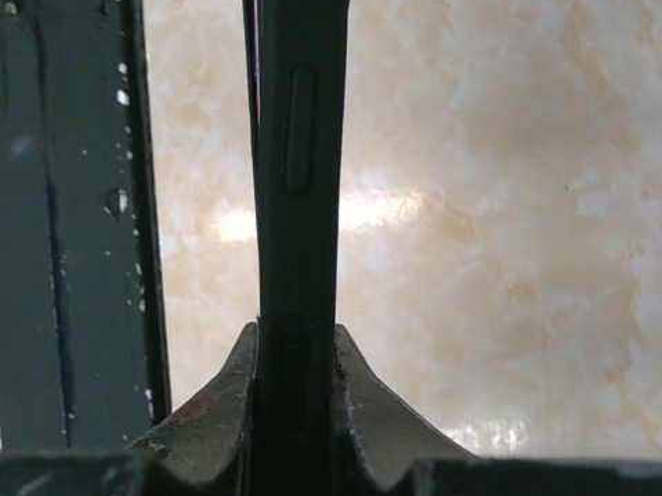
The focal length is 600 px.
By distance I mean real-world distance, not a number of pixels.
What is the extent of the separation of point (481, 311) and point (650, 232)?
90 millimetres

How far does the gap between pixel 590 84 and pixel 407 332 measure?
0.516ft

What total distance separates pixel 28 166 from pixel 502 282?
303 millimetres

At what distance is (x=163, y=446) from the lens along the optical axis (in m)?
0.07

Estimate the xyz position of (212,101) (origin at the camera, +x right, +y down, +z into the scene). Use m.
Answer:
(-0.071, -0.087, 0.357)

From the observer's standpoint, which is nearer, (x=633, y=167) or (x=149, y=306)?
(x=633, y=167)

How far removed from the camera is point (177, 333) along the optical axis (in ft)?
1.19

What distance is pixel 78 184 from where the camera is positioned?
1.240ft

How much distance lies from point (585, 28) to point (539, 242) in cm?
11.0

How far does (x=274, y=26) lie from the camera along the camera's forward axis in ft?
0.27

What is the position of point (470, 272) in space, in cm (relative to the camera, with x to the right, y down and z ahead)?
(7.3, 1.3, 31.7)

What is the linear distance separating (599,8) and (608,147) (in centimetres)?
6.9

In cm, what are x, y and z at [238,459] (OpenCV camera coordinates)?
(-1.1, 2.5, 7.0)

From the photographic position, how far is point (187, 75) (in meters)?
0.36

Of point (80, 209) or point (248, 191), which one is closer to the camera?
point (248, 191)

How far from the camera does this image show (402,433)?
82 mm

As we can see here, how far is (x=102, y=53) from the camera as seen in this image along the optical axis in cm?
37.4

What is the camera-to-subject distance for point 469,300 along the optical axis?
1.041 feet

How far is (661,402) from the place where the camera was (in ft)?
0.96

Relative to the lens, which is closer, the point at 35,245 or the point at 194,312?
the point at 194,312

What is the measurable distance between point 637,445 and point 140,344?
0.28 metres

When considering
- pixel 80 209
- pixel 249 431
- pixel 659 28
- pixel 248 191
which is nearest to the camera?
pixel 249 431

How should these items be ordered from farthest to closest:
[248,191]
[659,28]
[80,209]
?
1. [80,209]
2. [248,191]
3. [659,28]
